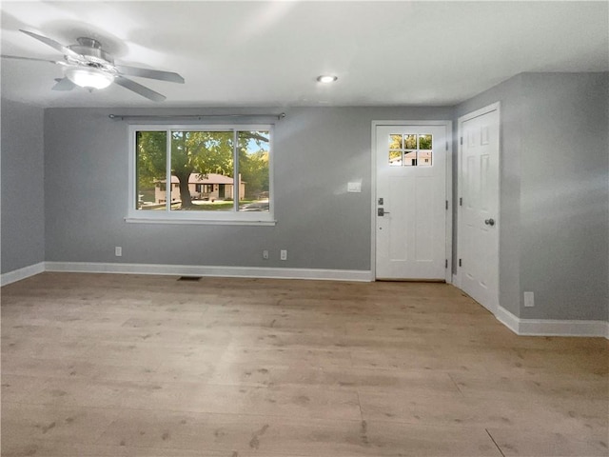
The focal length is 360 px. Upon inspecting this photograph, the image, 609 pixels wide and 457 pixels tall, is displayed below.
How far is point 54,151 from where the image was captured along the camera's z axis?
488cm

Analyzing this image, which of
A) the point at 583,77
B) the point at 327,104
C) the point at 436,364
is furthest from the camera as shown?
the point at 327,104

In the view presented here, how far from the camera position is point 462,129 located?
416 centimetres

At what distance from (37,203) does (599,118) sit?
6335 millimetres

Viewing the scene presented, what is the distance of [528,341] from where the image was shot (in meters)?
2.88

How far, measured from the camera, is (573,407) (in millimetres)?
1998

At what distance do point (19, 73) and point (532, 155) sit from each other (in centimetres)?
459

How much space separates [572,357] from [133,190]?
511 centimetres

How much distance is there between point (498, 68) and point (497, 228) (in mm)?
1417

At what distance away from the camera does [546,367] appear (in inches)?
96.9

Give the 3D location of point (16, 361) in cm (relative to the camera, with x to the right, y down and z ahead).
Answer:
(-198, 91, 246)

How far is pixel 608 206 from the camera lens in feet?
9.61

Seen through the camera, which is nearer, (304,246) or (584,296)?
(584,296)

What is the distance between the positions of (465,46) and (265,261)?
130 inches

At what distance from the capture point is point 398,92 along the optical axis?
3.82m

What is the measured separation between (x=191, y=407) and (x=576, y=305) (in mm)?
3102

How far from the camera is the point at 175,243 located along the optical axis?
4871 mm

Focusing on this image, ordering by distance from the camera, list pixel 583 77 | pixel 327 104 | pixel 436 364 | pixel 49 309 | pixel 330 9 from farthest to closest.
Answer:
pixel 327 104 → pixel 49 309 → pixel 583 77 → pixel 436 364 → pixel 330 9

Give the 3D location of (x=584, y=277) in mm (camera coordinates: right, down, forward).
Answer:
(2335, 408, 2979)

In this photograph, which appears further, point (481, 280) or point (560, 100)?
point (481, 280)

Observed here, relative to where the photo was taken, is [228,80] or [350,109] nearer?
[228,80]

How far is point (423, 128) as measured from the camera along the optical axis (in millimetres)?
4531

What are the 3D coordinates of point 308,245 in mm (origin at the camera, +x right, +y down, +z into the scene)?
(57, 220, 4723)
